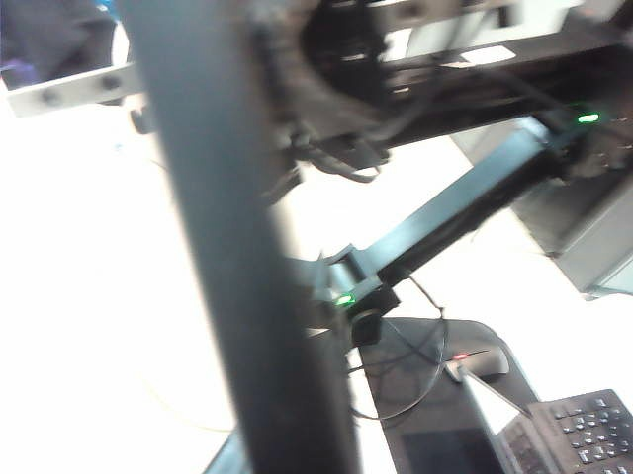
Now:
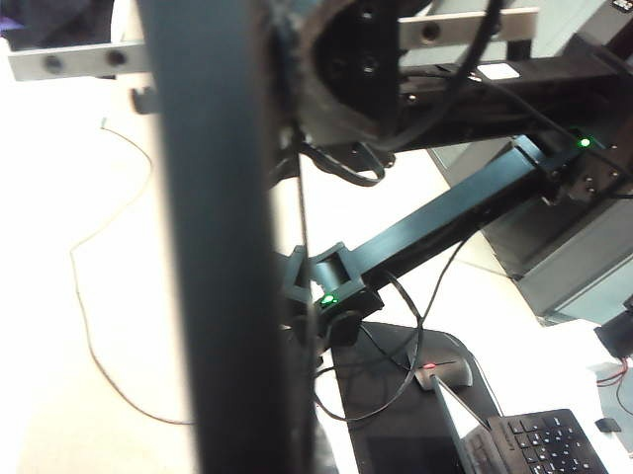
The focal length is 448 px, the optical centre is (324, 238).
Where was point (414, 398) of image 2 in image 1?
[448, 390]
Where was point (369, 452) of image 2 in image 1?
[404, 450]
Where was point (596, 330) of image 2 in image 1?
out of view
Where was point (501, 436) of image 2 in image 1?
[544, 423]
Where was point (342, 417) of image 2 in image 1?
[374, 416]
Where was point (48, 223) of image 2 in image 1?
[69, 252]
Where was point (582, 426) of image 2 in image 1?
[626, 406]
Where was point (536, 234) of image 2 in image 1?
[570, 209]
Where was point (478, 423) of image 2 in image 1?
[517, 411]
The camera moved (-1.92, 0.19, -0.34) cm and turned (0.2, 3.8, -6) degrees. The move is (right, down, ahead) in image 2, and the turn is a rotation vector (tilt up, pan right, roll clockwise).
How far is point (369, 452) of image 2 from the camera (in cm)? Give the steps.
Match in image 1: (404, 450)
Lens distortion: small
Corrected for the turn = (404, 450) rotated by (-0.2, -3.8, 6) degrees = (351, 456)
Parallax in x = 351 - 369 = -18 px
Pixels from centre = 351 - 324 = 27 px
Depth = (focal length * move right - pixels from centre * move ahead) / parallax = (448 * (-1.92) - 27 * (-0.34)) / (-18) = (-860.16 - (-9.18)) / (-18) = -850.98 / (-18) = 47.3 cm
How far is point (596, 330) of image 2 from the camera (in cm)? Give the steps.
Match in image 1: out of view, so can't triangulate
Depth by eye ~ 75.7 cm
